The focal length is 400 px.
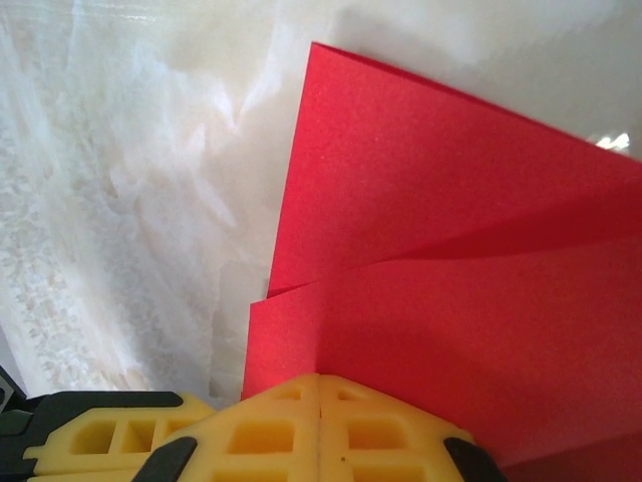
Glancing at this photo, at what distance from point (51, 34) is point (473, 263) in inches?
6.50

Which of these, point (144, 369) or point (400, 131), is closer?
point (400, 131)

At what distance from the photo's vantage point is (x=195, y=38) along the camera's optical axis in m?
0.090

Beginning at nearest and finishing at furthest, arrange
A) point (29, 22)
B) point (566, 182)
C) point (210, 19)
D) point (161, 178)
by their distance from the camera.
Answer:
point (566, 182)
point (210, 19)
point (161, 178)
point (29, 22)

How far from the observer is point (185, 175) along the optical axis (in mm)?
109

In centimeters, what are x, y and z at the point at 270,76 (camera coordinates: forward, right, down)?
(7.8, -1.0, -3.3)

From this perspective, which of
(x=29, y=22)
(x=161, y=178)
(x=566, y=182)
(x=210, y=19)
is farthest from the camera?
(x=29, y=22)

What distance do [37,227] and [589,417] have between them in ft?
0.921

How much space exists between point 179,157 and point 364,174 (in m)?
0.063

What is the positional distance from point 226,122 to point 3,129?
211 mm

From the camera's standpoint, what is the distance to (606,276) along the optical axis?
48 millimetres

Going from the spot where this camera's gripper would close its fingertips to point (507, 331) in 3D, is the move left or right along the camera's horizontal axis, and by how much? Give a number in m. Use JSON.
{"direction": "right", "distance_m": 0.027}

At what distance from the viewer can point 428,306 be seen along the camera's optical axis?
6.7 cm

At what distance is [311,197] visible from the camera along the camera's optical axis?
0.077 metres

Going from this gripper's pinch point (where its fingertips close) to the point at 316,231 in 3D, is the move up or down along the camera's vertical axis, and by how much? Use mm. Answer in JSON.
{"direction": "up", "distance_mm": 38}

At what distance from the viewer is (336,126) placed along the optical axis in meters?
0.068

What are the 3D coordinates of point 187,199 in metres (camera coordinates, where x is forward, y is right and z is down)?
(0.112, -0.038, -0.013)

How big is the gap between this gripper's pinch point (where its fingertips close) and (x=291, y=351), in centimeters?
1.3

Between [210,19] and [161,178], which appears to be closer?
[210,19]

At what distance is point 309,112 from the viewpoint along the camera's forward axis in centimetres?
7.1

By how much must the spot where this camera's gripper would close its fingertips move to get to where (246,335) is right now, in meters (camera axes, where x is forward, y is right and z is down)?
(0.019, -0.022, -0.010)

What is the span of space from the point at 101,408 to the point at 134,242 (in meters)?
0.057

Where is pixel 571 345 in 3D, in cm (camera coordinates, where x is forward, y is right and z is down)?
(5.3, 3.4, 1.4)

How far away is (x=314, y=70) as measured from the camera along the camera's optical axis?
0.222 ft

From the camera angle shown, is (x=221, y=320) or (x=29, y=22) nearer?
(x=221, y=320)

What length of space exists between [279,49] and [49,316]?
0.311 m

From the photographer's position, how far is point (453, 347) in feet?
0.216
